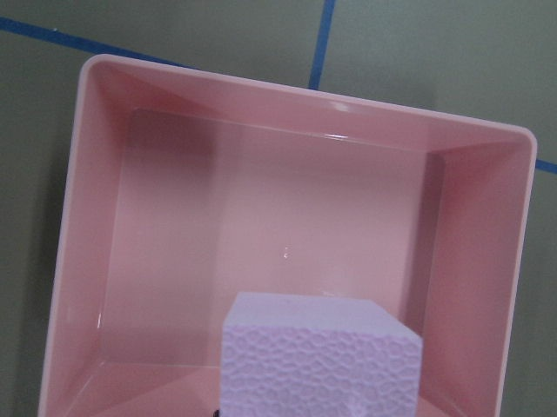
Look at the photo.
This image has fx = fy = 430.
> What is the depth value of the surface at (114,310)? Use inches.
14 inches
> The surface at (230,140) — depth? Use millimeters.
380 millimeters
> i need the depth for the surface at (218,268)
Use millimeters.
381 millimeters
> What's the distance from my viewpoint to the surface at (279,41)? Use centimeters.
39 centimeters
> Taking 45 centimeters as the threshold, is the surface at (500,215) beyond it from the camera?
Nope
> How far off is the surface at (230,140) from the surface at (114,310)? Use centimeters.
18 centimeters
